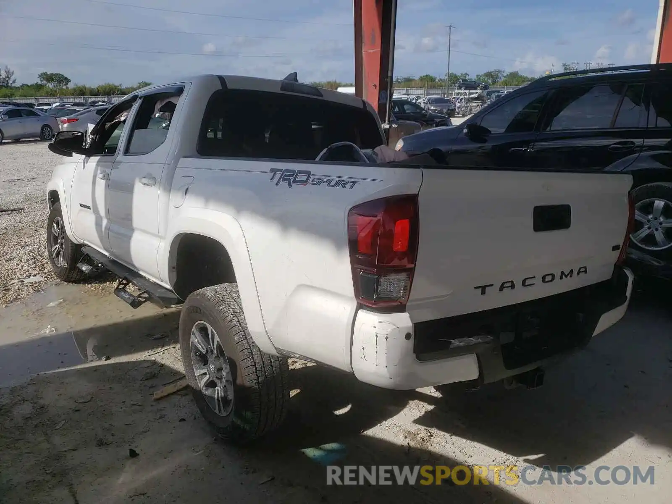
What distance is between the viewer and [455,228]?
217cm

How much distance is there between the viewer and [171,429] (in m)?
3.13

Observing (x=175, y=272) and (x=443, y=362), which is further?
(x=175, y=272)

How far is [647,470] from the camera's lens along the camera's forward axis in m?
2.75

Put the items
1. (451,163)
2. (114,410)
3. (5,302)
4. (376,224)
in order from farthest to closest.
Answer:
(451,163), (5,302), (114,410), (376,224)

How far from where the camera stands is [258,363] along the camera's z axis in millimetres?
2666

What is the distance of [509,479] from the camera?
8.82 feet

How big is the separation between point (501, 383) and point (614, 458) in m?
0.67

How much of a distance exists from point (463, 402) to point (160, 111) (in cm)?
281

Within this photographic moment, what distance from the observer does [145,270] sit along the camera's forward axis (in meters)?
3.75

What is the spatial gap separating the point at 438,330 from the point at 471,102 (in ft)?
135

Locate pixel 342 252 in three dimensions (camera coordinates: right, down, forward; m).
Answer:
(0.02, 0.00, 2.15)

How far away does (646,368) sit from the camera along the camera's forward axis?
3799 mm

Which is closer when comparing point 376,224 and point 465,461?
point 376,224

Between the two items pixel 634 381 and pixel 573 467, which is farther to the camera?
pixel 634 381

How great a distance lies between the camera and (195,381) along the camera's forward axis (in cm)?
321

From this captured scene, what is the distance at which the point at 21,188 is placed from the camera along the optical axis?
1185 centimetres

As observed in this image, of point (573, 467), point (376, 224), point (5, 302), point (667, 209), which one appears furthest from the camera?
point (5, 302)

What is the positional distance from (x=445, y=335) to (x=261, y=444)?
130 cm

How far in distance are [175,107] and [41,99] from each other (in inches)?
2456

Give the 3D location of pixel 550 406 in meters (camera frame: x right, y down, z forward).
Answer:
(1.32, 0.95, 3.36)

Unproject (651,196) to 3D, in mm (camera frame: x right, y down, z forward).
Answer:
(2612, -458, 4523)

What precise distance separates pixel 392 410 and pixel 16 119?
26.1 m
